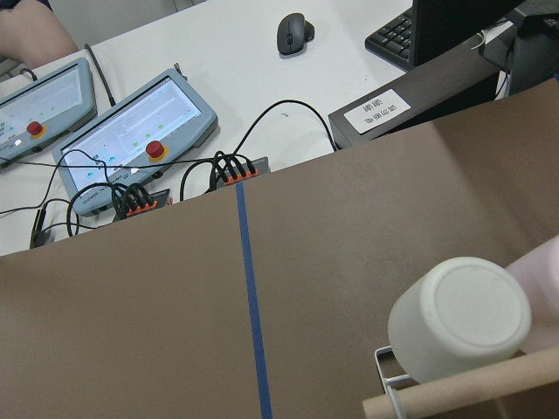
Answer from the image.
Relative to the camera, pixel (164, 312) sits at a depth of 17.8 in.
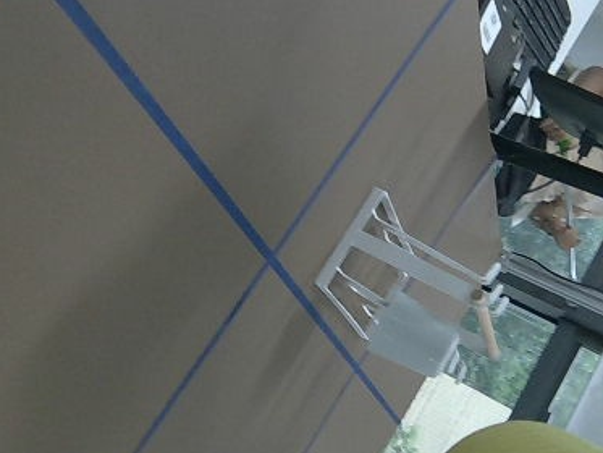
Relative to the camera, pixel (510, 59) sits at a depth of 45.8 in.
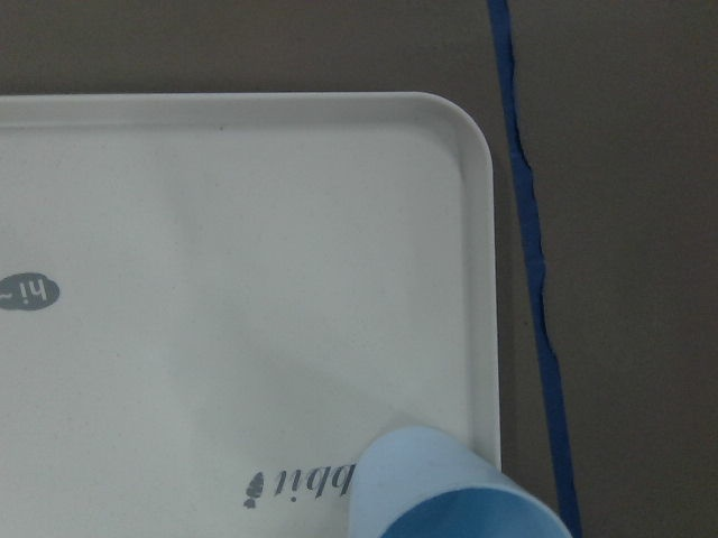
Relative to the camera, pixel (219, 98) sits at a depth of 8.7 in.
